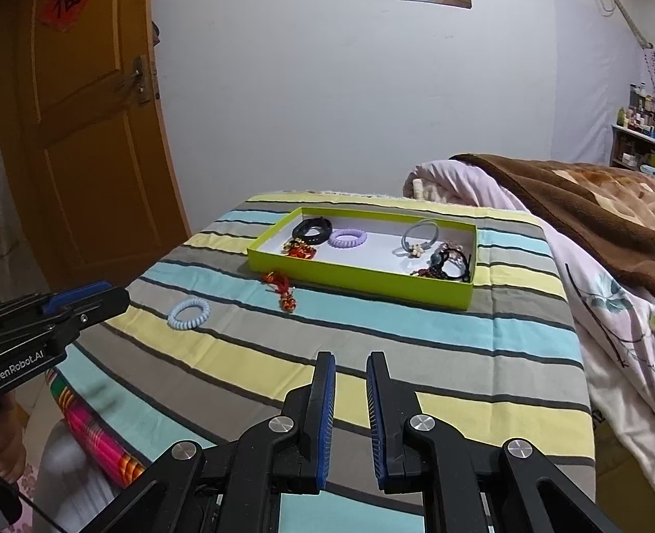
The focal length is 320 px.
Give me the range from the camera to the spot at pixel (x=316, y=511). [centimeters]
The spot at pixel (x=316, y=511) sits about 15.8 centimeters away.
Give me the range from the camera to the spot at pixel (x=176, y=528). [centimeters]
The spot at pixel (x=176, y=528) sits about 4.1 centimeters away.
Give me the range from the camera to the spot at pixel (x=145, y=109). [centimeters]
The spot at pixel (x=145, y=109) sits about 89.2 centimeters away.
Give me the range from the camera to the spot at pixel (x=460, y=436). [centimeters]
The spot at pixel (x=460, y=436) sits about 6.6 centimeters away.
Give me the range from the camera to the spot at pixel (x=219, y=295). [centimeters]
The spot at pixel (x=219, y=295) sits about 37.9 centimeters away.
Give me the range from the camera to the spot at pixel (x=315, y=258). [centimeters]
The spot at pixel (x=315, y=258) sits about 42.7 centimeters away.
